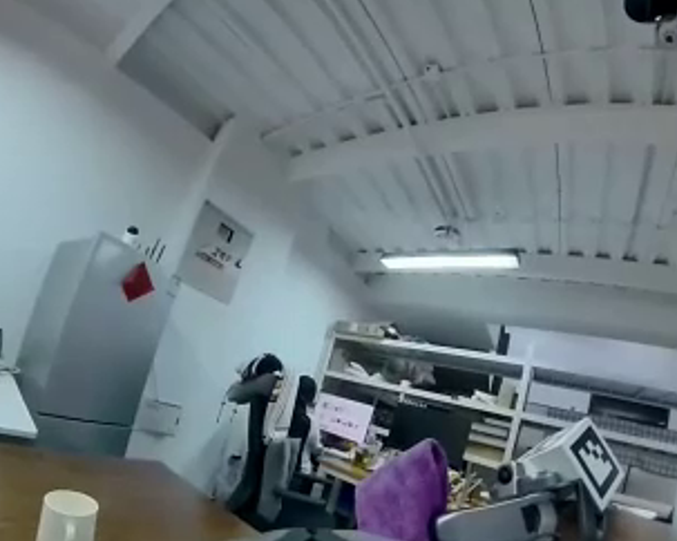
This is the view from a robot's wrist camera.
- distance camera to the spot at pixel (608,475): 0.20 meters
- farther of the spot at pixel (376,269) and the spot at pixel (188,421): The spot at pixel (376,269)
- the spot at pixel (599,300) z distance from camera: 3.20 meters
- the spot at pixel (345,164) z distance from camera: 2.62 meters
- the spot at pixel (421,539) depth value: 0.16 meters
